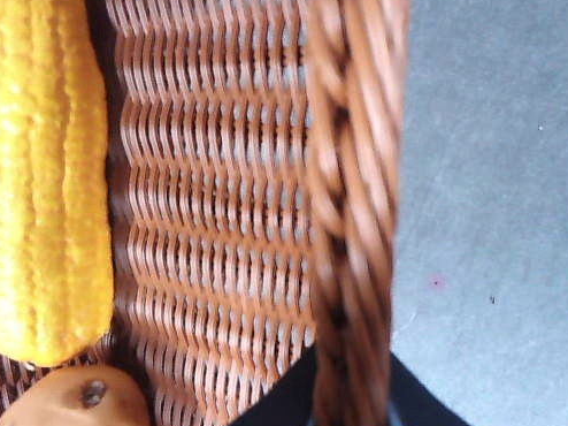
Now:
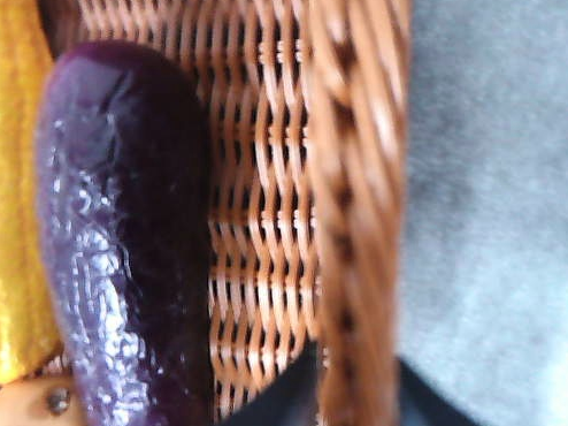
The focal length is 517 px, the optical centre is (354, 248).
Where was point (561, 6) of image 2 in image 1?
[492, 23]
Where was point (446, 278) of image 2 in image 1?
[441, 129]
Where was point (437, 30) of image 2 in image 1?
[445, 27]
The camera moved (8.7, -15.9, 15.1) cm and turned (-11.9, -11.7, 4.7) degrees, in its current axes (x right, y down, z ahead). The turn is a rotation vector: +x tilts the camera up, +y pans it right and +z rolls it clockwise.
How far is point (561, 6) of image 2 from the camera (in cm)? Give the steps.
In image 1: (492, 23)
Lens distortion: small
Corrected for the turn = (492, 23) rotated by (11.9, 11.7, -4.7) degrees = (613, -166)
Parallax in y = -166 − 6 = -172 px
Pixels from centre = -166 − 248 = -414 px
Depth = (focal length × move down − pixels from centre × move ahead) / parallax = (517 × (-15.9) − (-414) × 15.1) / (-172) = (-8220.3 − (-6251.4)) / (-172) = -1968.9 / (-172) = 11.4 cm
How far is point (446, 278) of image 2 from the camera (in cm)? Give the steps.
In image 1: (441, 129)
Lens distortion: small
Corrected for the turn = (441, 129) rotated by (11.9, 11.7, -4.7) degrees = (550, -16)
Parallax in y = -16 − 278 = -294 px
Pixels from centre = -16 − 248 = -264 px
Depth = (focal length × move down − pixels from centre × move ahead) / parallax = (517 × (-15.9) − (-264) × 15.1) / (-294) = (-8220.3 − (-3986.4)) / (-294) = -4233.9 / (-294) = 14.4 cm
